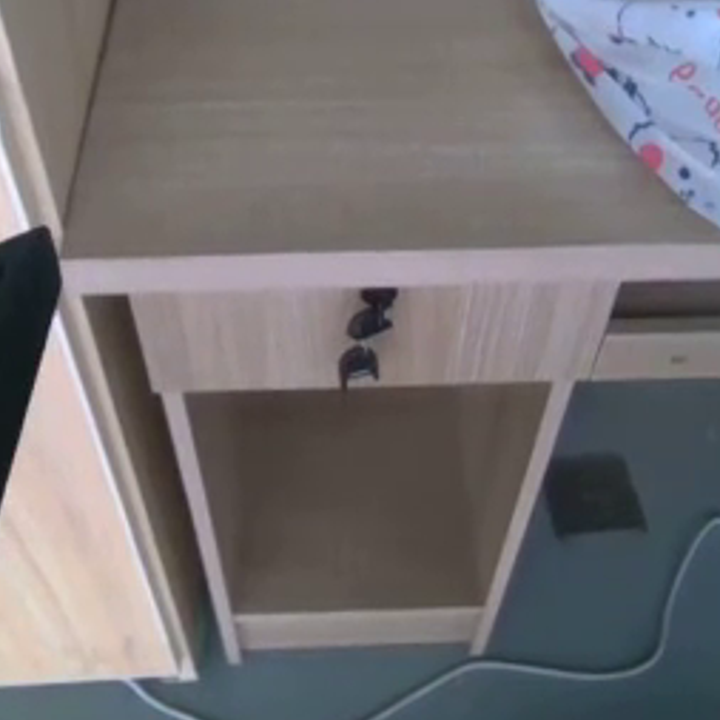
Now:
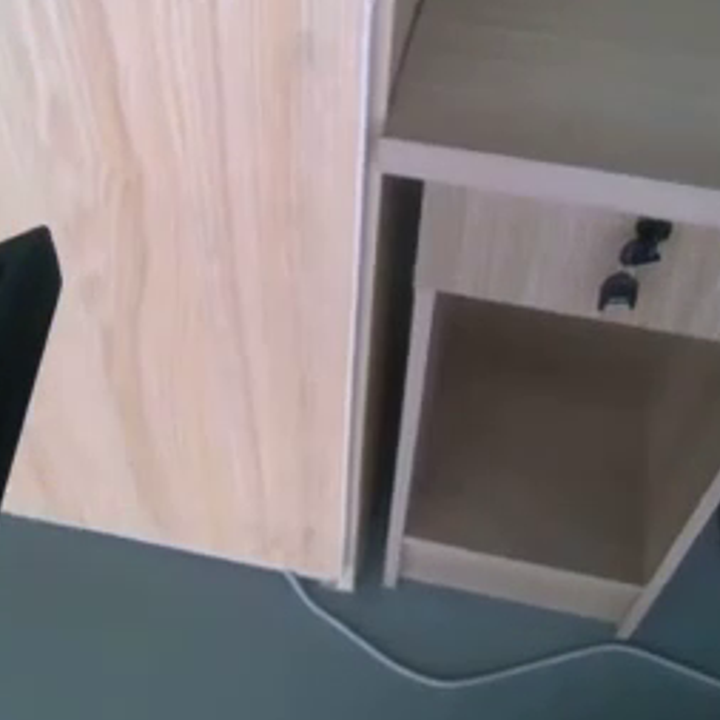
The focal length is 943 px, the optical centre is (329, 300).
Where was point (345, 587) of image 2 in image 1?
[188, 677]
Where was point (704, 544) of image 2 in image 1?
[531, 546]
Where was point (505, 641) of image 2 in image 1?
[361, 691]
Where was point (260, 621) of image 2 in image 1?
out of view
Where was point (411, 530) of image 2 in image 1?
[239, 609]
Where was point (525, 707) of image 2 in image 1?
out of view
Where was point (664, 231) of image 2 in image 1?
[388, 298]
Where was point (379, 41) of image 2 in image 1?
[26, 159]
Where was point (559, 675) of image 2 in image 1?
[421, 712]
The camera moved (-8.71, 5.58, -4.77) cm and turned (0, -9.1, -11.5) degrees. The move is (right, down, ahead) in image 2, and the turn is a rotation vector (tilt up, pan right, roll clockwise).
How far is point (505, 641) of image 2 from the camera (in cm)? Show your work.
Same point in image 1: (361, 691)
Lens distortion: small
With the camera's turn undone = (361, 691) rotated by (0, 9.1, 11.5) degrees = (432, 709)
Disparity in x = 432 - 505 = -73 px
Pixels from centre = 432 - 329 = 103 px
Depth = (focal length · move right - pixels from centre · move ahead) / disparity = (943 · (-8.71) - 103 · (-4.77)) / (-73) = (-8213.53 - (-491.31)) / (-73) = -7722.22 / (-73) = 105.8 cm
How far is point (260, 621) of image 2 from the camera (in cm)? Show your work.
Same point in image 1: out of view, so can't triangulate
Depth by eye ≈ 107.0 cm
